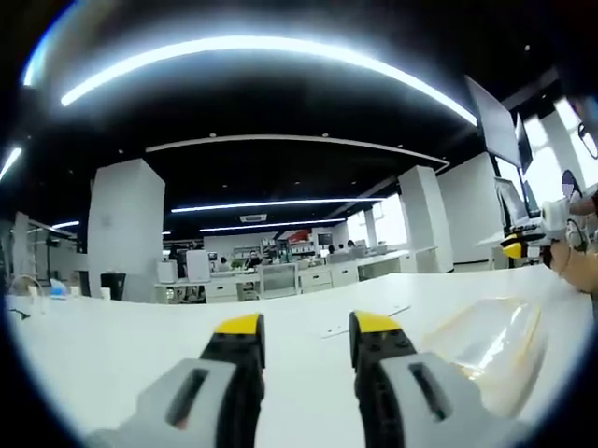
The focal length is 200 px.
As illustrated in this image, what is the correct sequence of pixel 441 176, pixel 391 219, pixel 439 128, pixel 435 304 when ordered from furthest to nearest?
pixel 391 219, pixel 441 176, pixel 439 128, pixel 435 304

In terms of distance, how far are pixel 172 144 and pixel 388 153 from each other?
3742 millimetres

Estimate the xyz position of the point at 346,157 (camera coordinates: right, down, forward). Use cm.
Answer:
(79.9, -123.1, 347.6)

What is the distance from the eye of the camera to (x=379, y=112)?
7.534 ft

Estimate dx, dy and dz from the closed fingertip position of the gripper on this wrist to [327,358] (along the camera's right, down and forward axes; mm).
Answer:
(48, 207, 183)

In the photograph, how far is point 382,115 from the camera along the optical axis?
92.50 inches

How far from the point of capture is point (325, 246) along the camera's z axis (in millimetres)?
4949

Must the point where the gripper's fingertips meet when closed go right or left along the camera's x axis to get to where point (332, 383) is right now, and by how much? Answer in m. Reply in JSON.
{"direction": "right", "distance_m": 0.046}

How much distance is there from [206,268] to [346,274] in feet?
5.888

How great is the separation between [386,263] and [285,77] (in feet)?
10.384

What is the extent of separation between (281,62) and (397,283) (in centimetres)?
207.3

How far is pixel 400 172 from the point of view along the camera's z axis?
430.2cm

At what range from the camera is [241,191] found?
4.155m

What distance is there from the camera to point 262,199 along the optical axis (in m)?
4.717

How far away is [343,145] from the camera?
3114 mm

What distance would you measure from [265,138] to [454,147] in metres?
3.870

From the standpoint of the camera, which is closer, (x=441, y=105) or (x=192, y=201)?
(x=441, y=105)

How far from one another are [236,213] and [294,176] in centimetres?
189.5

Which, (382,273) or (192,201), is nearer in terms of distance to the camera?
(382,273)

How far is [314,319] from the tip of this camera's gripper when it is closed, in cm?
51.5

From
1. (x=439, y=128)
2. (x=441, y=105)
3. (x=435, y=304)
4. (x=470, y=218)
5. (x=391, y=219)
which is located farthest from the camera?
(x=391, y=219)

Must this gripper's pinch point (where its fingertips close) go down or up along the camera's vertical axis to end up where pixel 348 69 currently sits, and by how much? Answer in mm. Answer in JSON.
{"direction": "up", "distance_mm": 1690}

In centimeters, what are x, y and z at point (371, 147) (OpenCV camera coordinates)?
(122.5, -135.7, 322.1)

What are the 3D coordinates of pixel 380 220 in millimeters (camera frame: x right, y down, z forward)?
(2260, -76, 5457)

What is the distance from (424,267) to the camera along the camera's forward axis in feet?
11.332

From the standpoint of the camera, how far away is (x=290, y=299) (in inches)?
36.99

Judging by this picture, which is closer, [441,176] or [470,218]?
[470,218]
